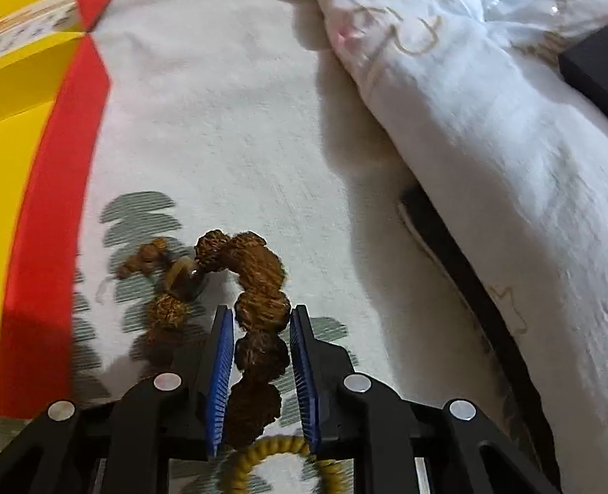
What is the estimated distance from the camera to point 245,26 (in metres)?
0.25

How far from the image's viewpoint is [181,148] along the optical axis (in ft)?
0.68

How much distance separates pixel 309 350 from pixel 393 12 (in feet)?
0.72

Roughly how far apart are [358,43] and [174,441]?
23.2 centimetres

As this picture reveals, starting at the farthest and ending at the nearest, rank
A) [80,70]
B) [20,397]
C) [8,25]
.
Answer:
[8,25] → [80,70] → [20,397]

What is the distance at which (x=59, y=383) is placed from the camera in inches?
5.31

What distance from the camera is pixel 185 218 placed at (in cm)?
19.1

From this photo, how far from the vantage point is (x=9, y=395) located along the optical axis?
9.5 centimetres

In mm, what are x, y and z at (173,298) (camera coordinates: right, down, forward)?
(-62, 25, 159)

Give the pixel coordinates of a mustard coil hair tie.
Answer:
(285,486)

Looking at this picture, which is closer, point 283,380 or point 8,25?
point 283,380

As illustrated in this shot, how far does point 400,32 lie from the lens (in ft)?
0.61

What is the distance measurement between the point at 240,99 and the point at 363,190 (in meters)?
0.10

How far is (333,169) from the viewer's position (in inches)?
8.41

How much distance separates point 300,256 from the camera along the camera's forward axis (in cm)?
19.2

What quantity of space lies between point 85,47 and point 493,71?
0.26m

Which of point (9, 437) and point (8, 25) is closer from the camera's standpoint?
point (9, 437)

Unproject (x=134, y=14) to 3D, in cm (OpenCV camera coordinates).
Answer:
(-15.7, -22.6, 25.5)

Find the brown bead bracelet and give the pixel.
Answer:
(257, 313)
